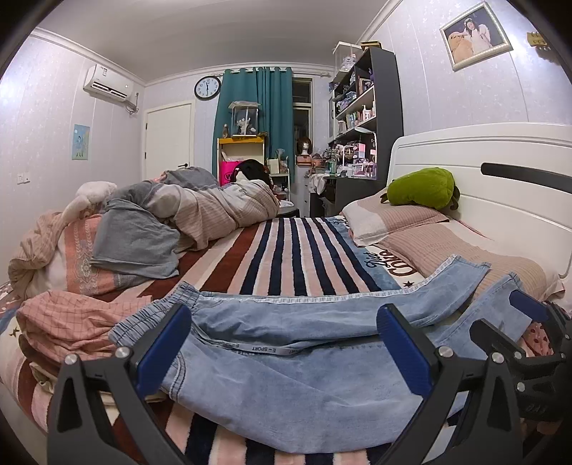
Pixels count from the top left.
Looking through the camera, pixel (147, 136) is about 2.84m away.
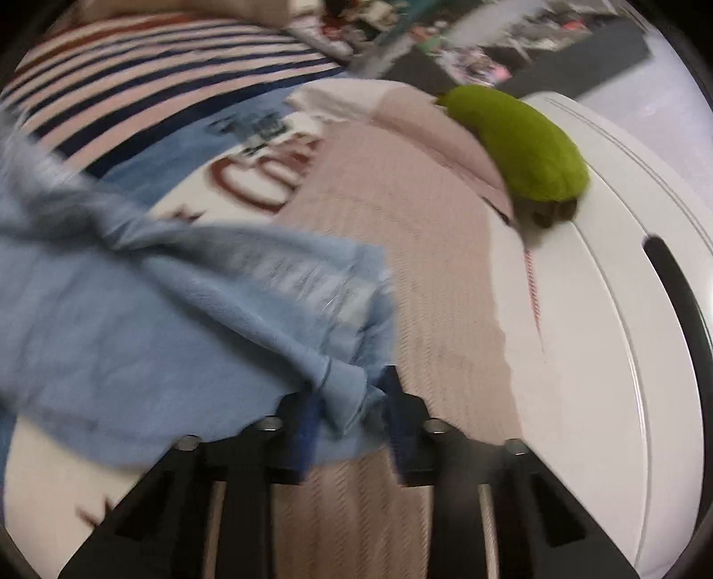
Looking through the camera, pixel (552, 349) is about 0.36m away.
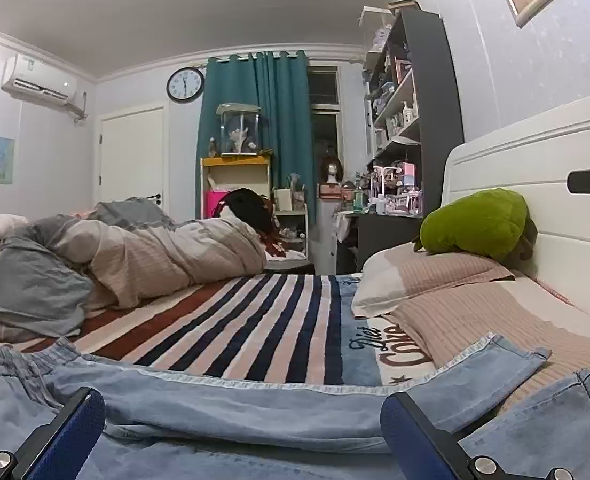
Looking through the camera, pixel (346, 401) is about 0.43m away.
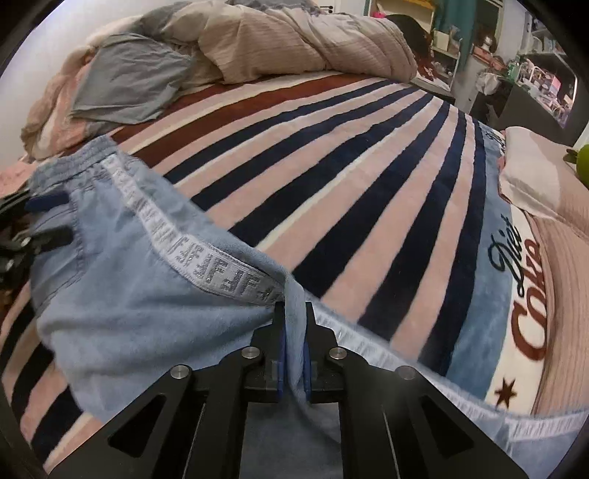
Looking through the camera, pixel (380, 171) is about 0.27m away.
